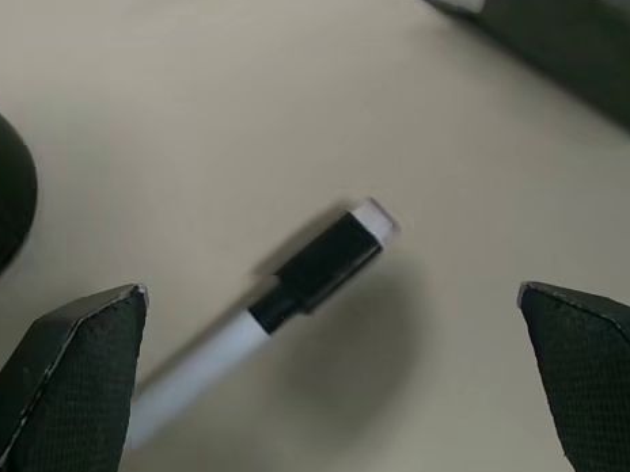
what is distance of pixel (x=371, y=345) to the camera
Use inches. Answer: 4.9 inches
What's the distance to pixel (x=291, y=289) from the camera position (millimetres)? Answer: 119 millimetres
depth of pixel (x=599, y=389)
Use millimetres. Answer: 78 millimetres
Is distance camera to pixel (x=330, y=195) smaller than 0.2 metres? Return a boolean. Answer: True
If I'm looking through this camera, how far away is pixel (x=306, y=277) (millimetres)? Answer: 120 millimetres
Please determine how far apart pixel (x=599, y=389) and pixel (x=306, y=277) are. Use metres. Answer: 0.061 metres
